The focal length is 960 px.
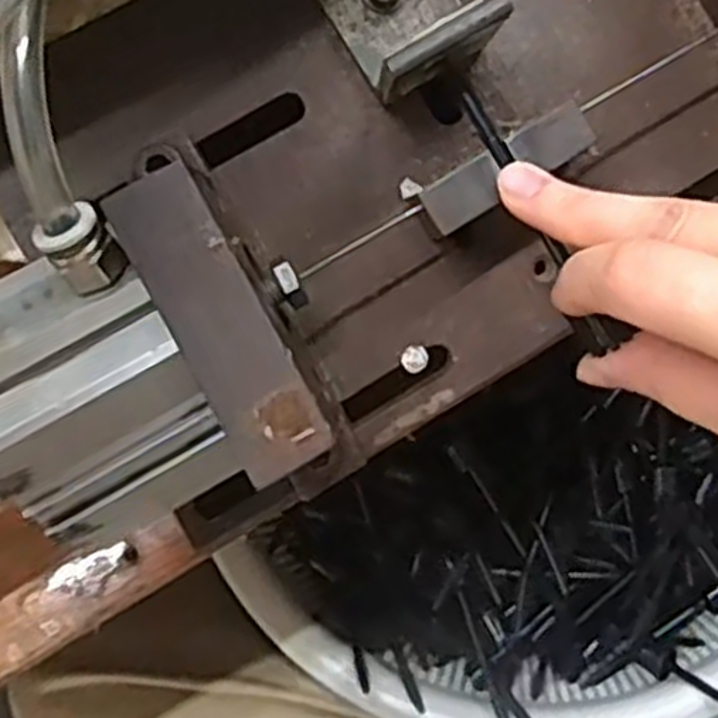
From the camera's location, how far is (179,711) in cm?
46.5

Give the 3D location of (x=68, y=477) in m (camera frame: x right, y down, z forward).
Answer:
(-0.065, 0.025, 0.235)

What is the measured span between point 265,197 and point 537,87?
8.7 cm

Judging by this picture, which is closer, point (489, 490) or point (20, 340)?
point (20, 340)

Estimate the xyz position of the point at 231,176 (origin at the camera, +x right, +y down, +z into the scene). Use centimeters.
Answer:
(-3.7, -5.3, 27.7)

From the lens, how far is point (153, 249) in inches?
8.22

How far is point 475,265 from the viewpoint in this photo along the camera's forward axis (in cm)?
28.4

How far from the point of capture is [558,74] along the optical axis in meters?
0.275

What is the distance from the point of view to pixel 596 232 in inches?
8.86

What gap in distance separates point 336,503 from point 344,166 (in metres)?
0.233

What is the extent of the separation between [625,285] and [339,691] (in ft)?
1.036

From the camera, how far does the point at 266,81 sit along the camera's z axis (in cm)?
27.5

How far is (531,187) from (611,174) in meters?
0.051

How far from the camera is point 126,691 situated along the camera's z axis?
47.0cm

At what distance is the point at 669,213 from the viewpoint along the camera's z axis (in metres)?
0.211

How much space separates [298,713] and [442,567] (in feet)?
0.281

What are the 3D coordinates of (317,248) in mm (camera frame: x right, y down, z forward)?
(-11, -33, 278)

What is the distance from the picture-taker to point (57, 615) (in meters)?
0.308

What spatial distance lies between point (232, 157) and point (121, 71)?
4.1 centimetres
